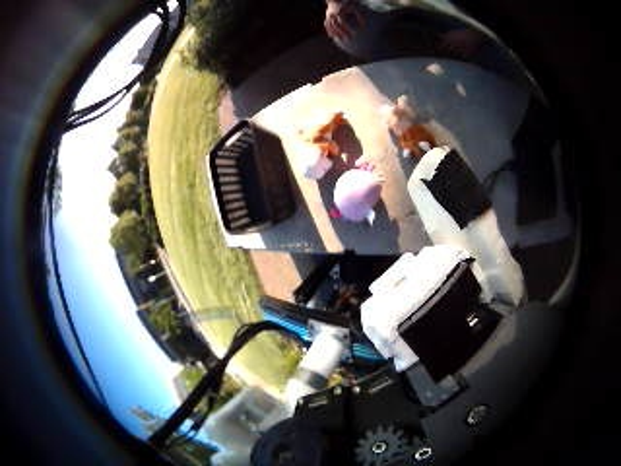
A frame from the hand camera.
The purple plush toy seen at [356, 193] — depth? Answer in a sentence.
From where the picture was taken, the purple plush toy seen at [356, 193] is about 32.4 centimetres away.
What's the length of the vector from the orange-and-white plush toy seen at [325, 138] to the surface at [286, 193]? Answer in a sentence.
Taking depth into account, the orange-and-white plush toy seen at [325, 138] and the surface at [286, 193] are 21.4 centimetres apart.
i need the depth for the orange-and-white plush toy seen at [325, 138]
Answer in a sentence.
The depth of the orange-and-white plush toy seen at [325, 138] is 33.8 centimetres.
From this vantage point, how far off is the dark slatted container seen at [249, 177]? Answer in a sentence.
The distance between the camera and the dark slatted container seen at [249, 177] comes out to 59.3 centimetres.
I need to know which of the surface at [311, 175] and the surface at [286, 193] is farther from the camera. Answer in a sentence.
Between the surface at [311, 175] and the surface at [286, 193], the object deeper in the scene is the surface at [286, 193].
